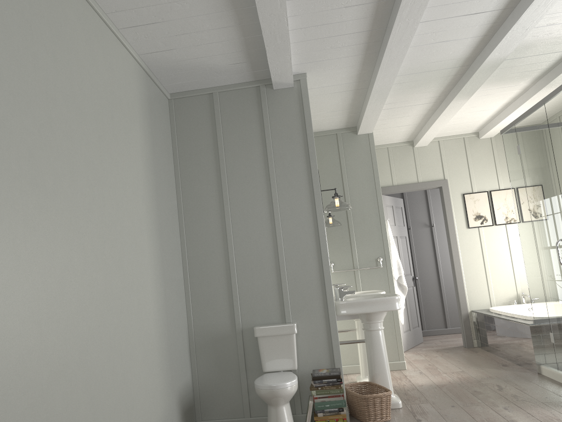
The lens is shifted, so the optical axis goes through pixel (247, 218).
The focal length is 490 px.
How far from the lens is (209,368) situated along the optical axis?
12.6 feet

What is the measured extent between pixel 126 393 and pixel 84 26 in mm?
1947

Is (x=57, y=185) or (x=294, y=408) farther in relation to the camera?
(x=294, y=408)

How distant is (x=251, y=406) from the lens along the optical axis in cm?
378

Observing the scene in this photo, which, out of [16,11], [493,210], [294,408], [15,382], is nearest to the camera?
[15,382]

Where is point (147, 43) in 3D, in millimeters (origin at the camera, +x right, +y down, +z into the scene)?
(-668, -1172, 3254)

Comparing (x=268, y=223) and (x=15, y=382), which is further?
(x=268, y=223)

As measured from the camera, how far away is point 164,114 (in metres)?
3.98

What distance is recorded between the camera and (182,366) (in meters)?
3.63

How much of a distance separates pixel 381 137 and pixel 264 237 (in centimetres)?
307

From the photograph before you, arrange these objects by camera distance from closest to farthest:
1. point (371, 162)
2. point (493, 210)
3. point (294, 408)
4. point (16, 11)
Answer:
point (16, 11) → point (294, 408) → point (371, 162) → point (493, 210)

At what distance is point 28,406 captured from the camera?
1701 millimetres

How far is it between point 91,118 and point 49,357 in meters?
1.24

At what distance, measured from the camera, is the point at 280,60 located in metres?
3.50

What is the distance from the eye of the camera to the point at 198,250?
397cm

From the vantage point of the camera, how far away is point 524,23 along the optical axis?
3.31 metres

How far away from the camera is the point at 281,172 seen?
13.0ft

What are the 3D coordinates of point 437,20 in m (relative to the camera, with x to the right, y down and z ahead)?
(1.32, -1.37, 3.35)

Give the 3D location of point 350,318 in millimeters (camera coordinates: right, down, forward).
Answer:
(882, 847, 4119)

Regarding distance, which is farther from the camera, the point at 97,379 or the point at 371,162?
the point at 371,162

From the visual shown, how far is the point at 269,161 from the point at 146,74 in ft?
3.83

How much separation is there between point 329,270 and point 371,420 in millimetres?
1147

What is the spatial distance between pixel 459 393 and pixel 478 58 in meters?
2.83
